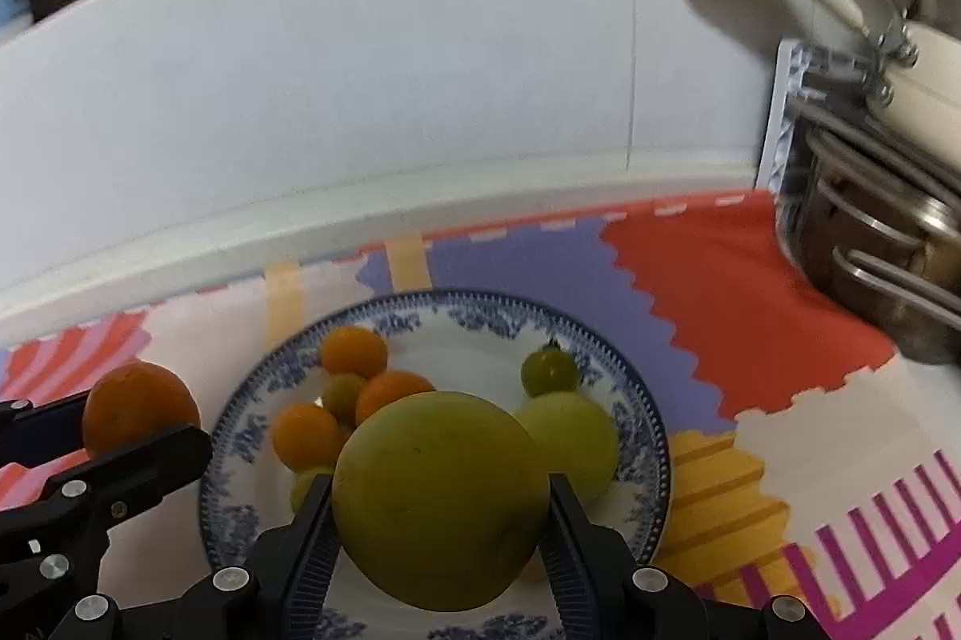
Direction in the image for moving the blue-and-white plate at (470,341) to the yellow-green fruit at (438,482)? Answer up or down. Return JSON. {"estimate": "down"}
Is the yellow-green fruit at (438,482) too wide for a parallel gripper with a 2.5 inches stroke? Return JSON. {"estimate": false}
Imagine the robot picked up the yellow-green fruit at (438,482) and placed it at the blue-and-white plate at (470,341). Would it have moved the object closer to the camera or farther from the camera? Return JSON. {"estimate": "farther"}
